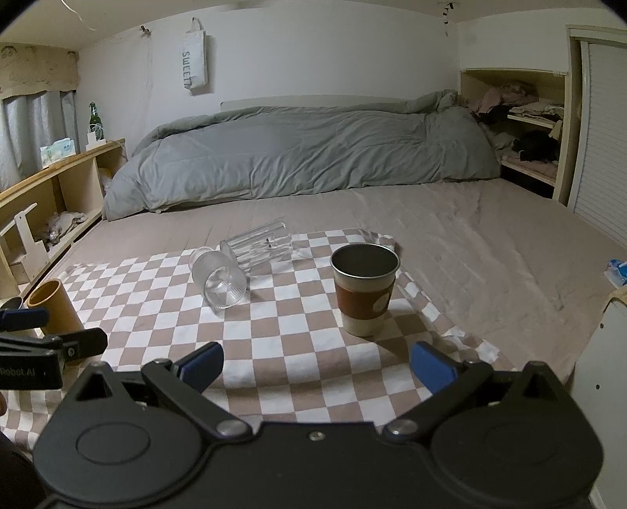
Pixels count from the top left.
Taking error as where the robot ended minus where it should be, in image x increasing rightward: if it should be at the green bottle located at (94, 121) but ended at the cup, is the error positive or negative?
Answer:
Positive
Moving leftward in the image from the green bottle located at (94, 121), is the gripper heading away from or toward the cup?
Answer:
Away from
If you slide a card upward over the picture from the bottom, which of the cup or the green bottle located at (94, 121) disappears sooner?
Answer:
The cup
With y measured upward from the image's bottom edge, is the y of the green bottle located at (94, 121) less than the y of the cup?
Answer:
No
